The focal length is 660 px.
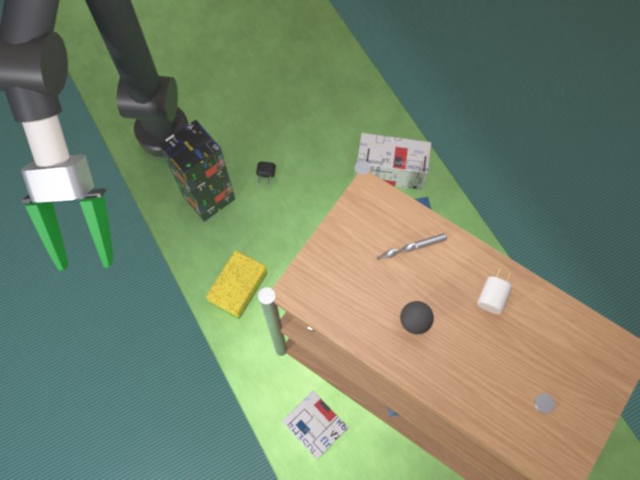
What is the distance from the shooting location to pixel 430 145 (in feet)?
3.938

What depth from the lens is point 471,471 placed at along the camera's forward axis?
1064 mm

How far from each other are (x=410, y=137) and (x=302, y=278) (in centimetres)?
56.4

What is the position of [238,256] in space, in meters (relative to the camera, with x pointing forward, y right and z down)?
(1.163, -0.144, 0.029)

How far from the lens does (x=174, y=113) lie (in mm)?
1186

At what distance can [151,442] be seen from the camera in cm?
192.7

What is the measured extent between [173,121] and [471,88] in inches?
55.44

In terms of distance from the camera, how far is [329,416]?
107.9 centimetres

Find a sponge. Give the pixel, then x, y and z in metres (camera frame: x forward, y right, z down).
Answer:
(237, 284), at (1.146, -0.143, 0.077)

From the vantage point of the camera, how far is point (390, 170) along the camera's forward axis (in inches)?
46.91

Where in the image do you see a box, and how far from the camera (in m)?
(315, 425), 1.074 m

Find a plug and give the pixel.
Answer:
(266, 170)

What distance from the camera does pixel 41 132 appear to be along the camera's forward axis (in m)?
0.850

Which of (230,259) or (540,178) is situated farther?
(540,178)

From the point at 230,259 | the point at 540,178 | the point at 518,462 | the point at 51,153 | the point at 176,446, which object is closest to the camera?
the point at 518,462

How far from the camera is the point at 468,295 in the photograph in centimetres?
81.5

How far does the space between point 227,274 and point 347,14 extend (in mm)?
1597

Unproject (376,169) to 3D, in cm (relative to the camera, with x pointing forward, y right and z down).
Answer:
(119.7, 10.2, -12.8)

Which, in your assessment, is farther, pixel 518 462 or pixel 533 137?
pixel 533 137

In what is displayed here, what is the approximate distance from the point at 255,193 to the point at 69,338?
3.573ft

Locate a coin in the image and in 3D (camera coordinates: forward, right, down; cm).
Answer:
[544, 403], at (76.8, 26.0, 18.9)
